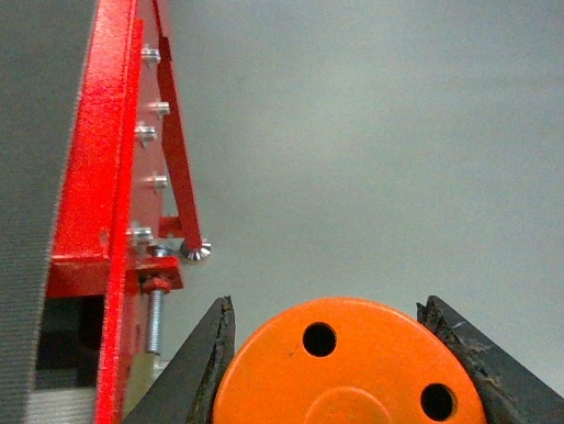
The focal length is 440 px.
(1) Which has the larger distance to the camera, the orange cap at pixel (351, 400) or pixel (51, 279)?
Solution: pixel (51, 279)
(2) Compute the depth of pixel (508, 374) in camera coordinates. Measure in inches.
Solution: 3.1
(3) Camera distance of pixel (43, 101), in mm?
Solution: 294
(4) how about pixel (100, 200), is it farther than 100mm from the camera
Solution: yes
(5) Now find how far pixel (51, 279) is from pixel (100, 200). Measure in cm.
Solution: 5.1
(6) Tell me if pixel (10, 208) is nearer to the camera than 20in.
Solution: yes
